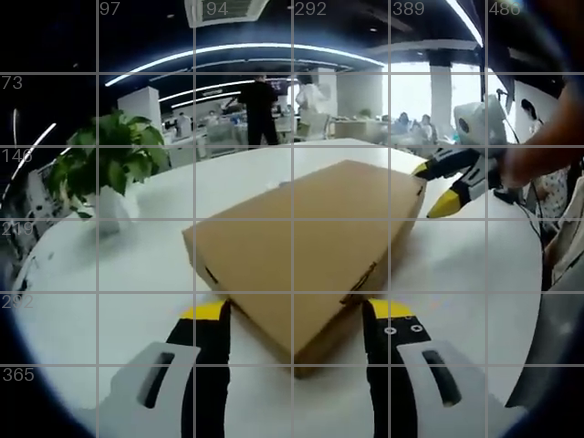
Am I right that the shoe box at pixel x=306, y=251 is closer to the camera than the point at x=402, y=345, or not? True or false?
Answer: False
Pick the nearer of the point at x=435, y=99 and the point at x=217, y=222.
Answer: When the point at x=435, y=99 and the point at x=217, y=222 are compared by distance to the camera, the closer is the point at x=217, y=222.
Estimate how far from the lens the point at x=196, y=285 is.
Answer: Along the camera's viewing axis, the point at x=196, y=285 is 8.6 inches out.
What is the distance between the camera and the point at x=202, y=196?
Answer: The camera is separated from the point at x=202, y=196 by 18.5 inches.
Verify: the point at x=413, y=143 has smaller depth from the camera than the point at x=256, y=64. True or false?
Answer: True
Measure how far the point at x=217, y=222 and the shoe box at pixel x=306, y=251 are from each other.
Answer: The real-world distance between the point at x=217, y=222 and the shoe box at pixel x=306, y=251 is approximately 3.5 inches.
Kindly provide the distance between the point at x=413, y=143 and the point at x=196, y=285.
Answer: Straight-line distance, the point at x=413, y=143 to the point at x=196, y=285: 158.0 inches.
